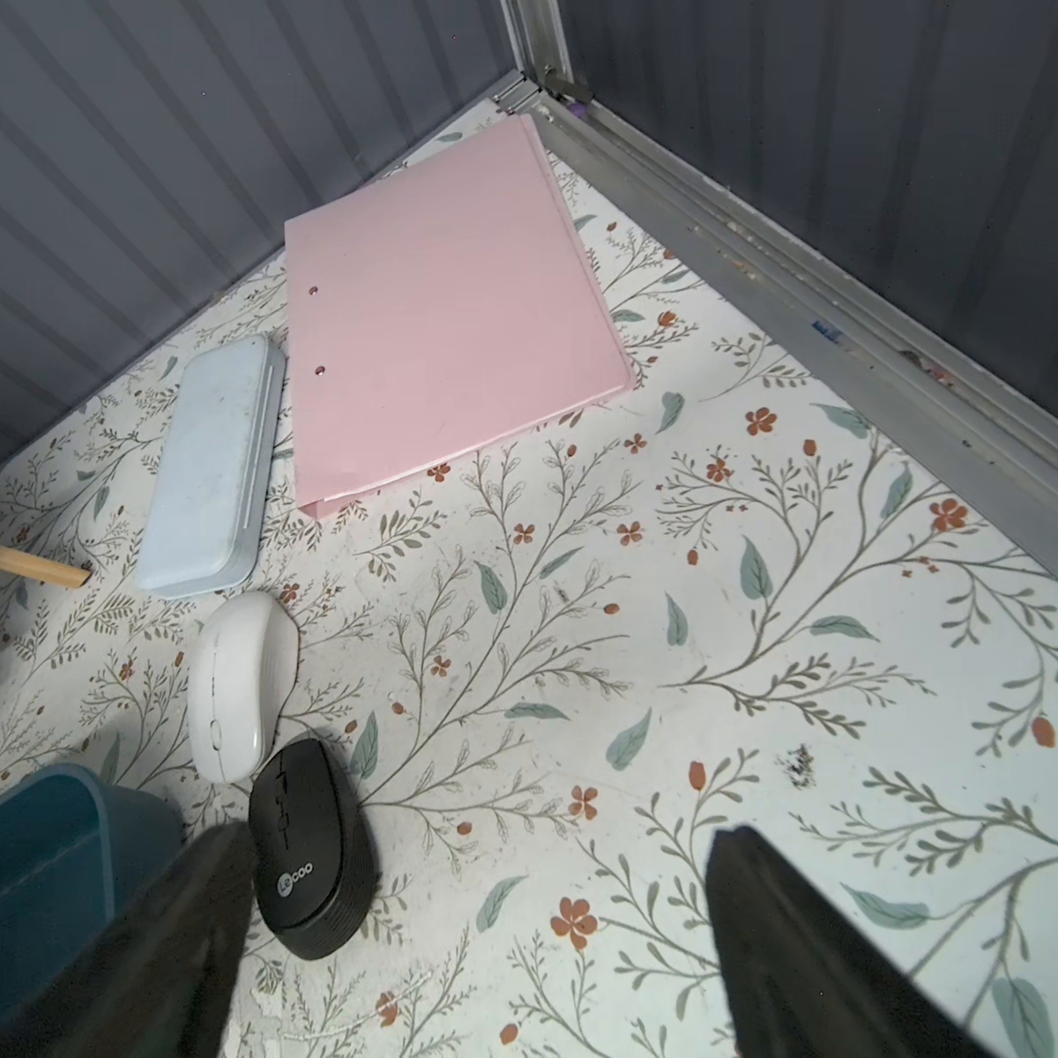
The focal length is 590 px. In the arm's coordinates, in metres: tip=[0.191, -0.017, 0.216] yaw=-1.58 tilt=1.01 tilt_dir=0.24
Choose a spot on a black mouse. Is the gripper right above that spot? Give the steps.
Black mouse: pixel (313, 879)
Spot straight below the gripper: (656, 866)
Offset right in the image ≈ -0.160 m
Offset up in the image ≈ -0.007 m
Image right, in the arm's axes = (cos(yaw), sin(yaw)) = (cos(-1.58), sin(-1.58)) = (-0.009, -1.000)
Image up, in the arm's axes = (-sin(yaw), cos(yaw)) = (1.000, -0.009)
Move = offset right · image right + offset up · image up = -0.160 · (-0.009, -1.000) + (-0.007) · (1.000, -0.009) = (-0.006, 0.160) m
Goal = tip + move = (0.191, -0.017) + (-0.006, 0.160) = (0.185, 0.143) m
Distance to move = √((-0.006)² + 0.160²) = 0.160 m
Lined up (within 0.02 m)? 0.160 ≥ 0.02, so no
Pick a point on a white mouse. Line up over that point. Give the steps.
White mouse: pixel (242, 670)
Spot straight below the gripper: (656, 866)
Offset right in the image ≈ -0.229 m
Offset up in the image ≈ 0.095 m
Image right, in the arm's axes = (cos(yaw), sin(yaw)) = (cos(-1.58), sin(-1.58)) = (-0.009, -1.000)
Image up, in the arm's axes = (-sin(yaw), cos(yaw)) = (1.000, -0.009)
Move = offset right · image right + offset up · image up = -0.229 · (-0.009, -1.000) + 0.095 · (1.000, -0.009) = (0.097, 0.228) m
Goal = tip + move = (0.191, -0.017) + (0.097, 0.228) = (0.288, 0.211) m
Distance to move = √(0.097² + 0.228²) = 0.248 m
Lined up to begin with (within 0.02 m)? 0.248 ≥ 0.02, so no
